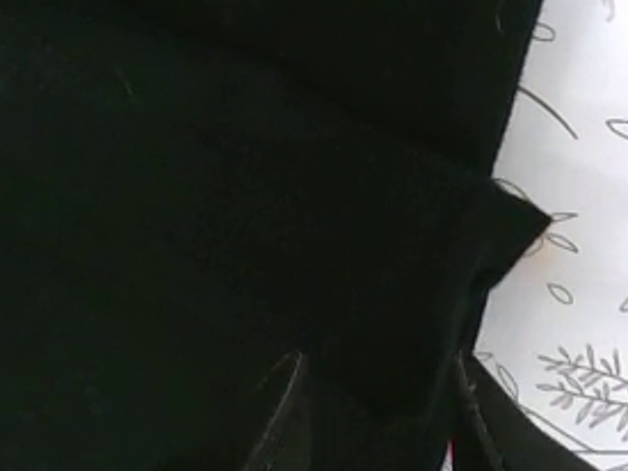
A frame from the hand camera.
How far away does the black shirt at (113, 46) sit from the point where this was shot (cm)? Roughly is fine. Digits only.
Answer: 18
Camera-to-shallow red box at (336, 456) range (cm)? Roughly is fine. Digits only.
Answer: No shallow red box in view.
